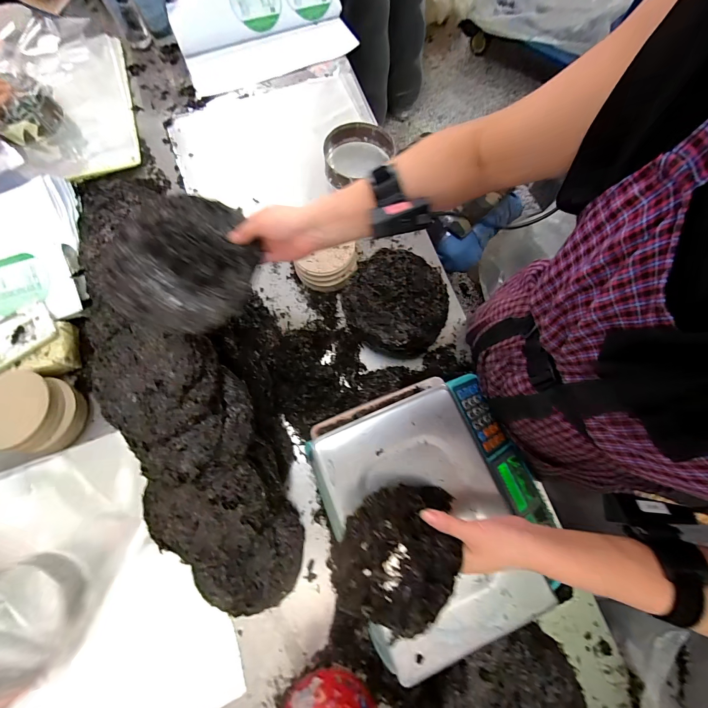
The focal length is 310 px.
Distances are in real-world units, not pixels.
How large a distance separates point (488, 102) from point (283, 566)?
249.1 centimetres

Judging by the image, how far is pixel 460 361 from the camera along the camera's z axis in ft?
2.191

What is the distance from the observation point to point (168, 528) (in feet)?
1.674

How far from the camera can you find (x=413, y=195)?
14.19 inches

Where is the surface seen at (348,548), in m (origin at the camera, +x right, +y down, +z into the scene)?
(-0.006, 0.216, 0.340)

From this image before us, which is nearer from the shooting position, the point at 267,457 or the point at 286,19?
the point at 267,457

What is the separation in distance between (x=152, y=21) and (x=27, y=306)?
911 mm

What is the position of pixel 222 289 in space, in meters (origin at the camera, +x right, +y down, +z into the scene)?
(-0.177, -0.087, 0.414)

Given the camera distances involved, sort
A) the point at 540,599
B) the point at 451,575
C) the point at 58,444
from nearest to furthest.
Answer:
the point at 451,575 → the point at 540,599 → the point at 58,444

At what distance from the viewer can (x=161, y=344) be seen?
48.3 cm

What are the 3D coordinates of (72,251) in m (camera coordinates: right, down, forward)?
(-0.636, -0.231, 0.692)

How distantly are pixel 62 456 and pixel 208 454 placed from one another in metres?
0.370

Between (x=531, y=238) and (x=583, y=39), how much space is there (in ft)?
4.645

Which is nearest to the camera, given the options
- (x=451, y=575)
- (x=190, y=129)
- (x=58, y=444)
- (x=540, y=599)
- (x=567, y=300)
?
(x=567, y=300)

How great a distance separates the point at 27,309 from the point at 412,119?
6.672 ft

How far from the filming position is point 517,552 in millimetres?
313

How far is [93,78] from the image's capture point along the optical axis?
2.633 feet

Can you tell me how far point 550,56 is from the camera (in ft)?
5.721

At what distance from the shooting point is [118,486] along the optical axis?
642mm

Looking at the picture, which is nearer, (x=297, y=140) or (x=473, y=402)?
(x=473, y=402)

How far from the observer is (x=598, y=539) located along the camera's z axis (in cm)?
31.5

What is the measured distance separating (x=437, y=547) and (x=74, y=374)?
0.781m

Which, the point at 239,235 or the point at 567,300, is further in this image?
the point at 239,235
